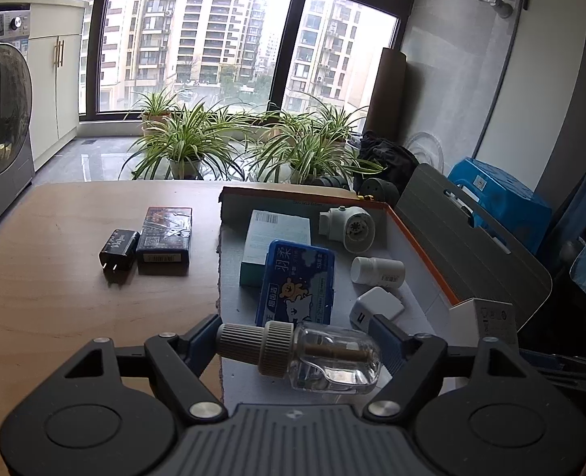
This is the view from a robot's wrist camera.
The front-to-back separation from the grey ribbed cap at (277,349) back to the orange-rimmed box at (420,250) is 21.8 centimetres.
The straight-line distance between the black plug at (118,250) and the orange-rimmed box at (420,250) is 33.4 centimetres.
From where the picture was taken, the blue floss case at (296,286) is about 24.3 centimetres away.
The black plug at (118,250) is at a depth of 27.3 centimetres.
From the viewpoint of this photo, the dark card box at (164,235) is 31.0 centimetres away.
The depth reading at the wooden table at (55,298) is 22.8 centimetres.
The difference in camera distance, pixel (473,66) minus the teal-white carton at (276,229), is 75.2 centimetres.
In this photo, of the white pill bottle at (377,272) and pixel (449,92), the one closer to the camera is the white pill bottle at (377,272).
